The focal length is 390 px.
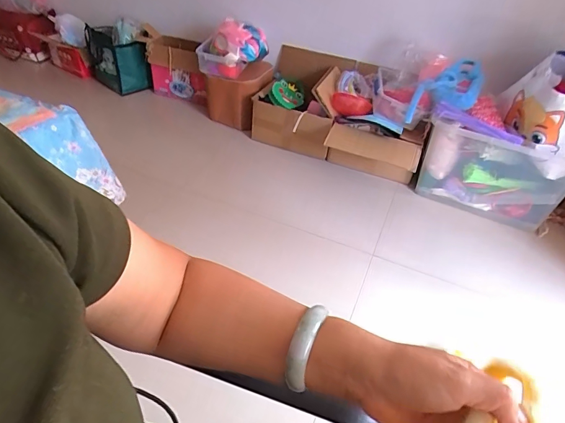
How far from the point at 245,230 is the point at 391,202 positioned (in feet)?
1.948

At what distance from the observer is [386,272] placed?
1.311 m

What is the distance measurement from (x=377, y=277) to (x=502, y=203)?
545mm

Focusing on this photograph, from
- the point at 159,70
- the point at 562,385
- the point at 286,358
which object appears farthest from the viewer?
the point at 159,70

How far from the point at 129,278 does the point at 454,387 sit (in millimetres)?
249

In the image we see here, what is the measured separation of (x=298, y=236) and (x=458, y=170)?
0.628 meters

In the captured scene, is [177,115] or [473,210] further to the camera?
[177,115]

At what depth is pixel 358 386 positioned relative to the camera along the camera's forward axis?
0.949 feet

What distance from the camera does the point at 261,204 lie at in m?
1.512

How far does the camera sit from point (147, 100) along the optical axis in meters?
1.954

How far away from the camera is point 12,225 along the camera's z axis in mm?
192

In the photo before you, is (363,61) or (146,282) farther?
(363,61)

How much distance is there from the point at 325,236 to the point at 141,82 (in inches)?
49.30

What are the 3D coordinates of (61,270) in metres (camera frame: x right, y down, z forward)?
(-0.116, 0.031, 0.205)

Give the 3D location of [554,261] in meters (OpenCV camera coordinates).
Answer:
(0.935, 0.173, 1.342)

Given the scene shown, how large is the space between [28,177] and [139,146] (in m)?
1.834

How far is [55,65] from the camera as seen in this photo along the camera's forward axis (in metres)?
2.037

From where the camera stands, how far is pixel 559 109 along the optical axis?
3.639ft

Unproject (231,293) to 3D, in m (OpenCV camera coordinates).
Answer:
(-0.046, 0.073, 0.346)

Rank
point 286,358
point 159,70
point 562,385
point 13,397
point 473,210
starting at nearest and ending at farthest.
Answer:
point 13,397 < point 286,358 < point 562,385 < point 473,210 < point 159,70

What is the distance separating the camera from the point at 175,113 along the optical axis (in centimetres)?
193.0

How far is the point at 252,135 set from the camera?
1806 mm

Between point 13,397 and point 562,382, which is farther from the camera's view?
point 562,382
